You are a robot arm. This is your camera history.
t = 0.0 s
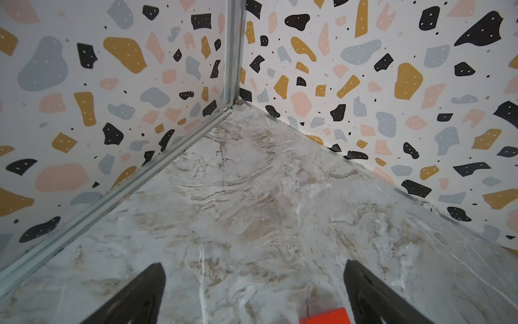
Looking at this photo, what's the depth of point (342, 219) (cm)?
In this image, the depth of point (342, 219) is roughly 36.0 centimeters.

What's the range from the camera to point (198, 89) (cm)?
The camera is separated from point (198, 89) by 44.5 centimeters.

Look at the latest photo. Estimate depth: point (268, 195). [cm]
Seen from the camera, point (268, 195) lies at a depth of 36.5 centimeters.

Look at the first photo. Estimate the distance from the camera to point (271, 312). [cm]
Point (271, 312) is at a depth of 25.8 centimeters.

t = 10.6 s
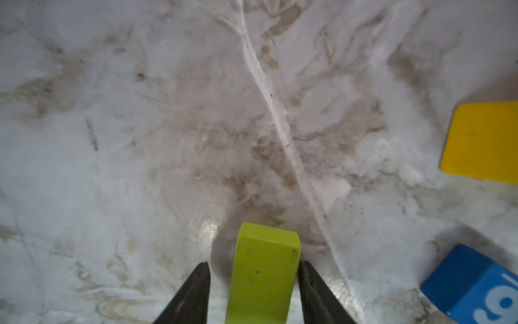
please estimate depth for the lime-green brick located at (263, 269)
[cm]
The depth of the lime-green brick located at (263, 269) is 8.5 centimeters.

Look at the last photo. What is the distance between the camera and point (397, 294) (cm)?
Measured from the camera, point (397, 294) is 9.6 centimeters away.

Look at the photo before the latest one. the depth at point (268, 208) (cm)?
Point (268, 208) appears at a camera distance of 34.8 centimeters.

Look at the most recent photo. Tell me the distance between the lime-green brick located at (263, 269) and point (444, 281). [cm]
The vector from the lime-green brick located at (263, 269) to point (444, 281) has a length of 8.7 centimeters.

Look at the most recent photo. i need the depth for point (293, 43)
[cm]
Point (293, 43) appears at a camera distance of 8.7 centimeters.

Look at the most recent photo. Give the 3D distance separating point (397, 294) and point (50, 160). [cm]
distance from point (397, 294) to point (50, 160) is roughly 20.7 centimeters

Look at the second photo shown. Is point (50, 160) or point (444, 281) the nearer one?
Out of point (50, 160) and point (444, 281), closest to the camera is point (444, 281).

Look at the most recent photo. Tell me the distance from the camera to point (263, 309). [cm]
From where the picture was taken, point (263, 309) is about 8.7 centimeters away.

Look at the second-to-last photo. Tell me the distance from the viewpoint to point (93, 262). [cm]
Relative to the camera, point (93, 262) sits at a depth of 25.8 centimeters.

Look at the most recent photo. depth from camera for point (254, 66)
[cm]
The camera depth at point (254, 66) is 9.0 centimeters.

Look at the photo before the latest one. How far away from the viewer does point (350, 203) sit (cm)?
The image puts point (350, 203) at a depth of 38.5 centimeters.

